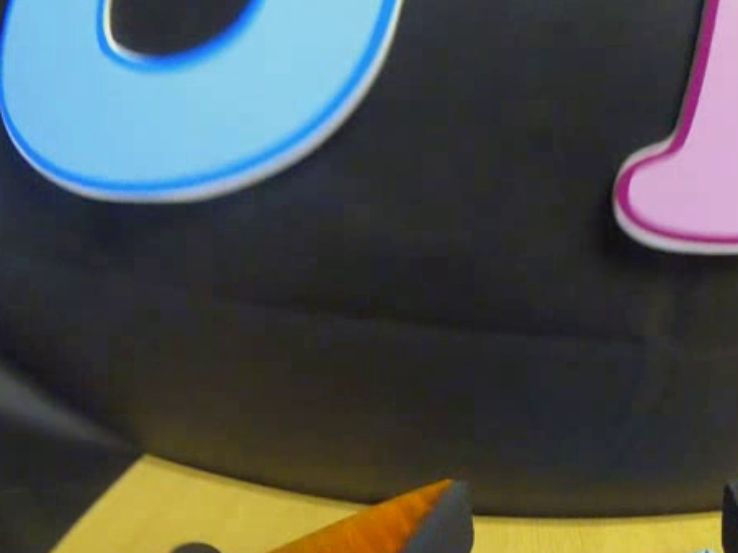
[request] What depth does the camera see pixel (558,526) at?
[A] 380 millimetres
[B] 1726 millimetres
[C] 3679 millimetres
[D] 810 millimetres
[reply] [A] 380 millimetres
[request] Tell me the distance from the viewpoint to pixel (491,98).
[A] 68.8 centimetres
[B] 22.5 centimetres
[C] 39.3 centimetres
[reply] [B] 22.5 centimetres
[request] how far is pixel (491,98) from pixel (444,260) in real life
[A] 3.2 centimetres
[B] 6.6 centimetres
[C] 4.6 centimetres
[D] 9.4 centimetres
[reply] [D] 9.4 centimetres
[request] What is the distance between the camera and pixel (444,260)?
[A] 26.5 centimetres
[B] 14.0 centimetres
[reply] [A] 26.5 centimetres
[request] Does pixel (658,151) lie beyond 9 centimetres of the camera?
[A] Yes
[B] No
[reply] [A] Yes
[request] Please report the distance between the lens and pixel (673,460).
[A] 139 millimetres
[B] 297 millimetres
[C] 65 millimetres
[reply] [B] 297 millimetres
